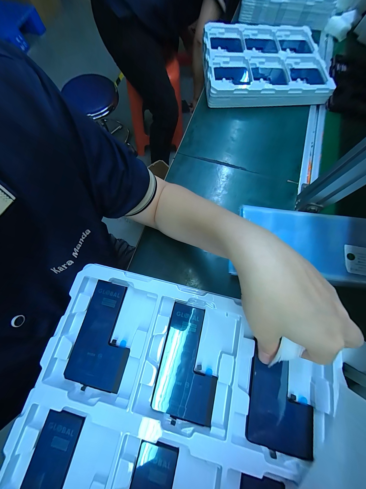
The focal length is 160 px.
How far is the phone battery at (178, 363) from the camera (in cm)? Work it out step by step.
Edge pixels: (204, 310), (178, 419)
Physical size ≈ 12.6 cm
Apparent size = √((204 - 178)² + (419 - 310)²) = 112 px
Depth = focal length · physical size / apparent size = 160 · 12.6 / 112 = 18.0 cm
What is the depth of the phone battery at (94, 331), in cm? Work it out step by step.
Edge pixels: (120, 285), (89, 387)
Physical size ≈ 12.7 cm
Apparent size = √((120 - 89)² + (387 - 285)²) = 107 px
Depth = focal length · physical size / apparent size = 160 · 12.7 / 107 = 19.0 cm
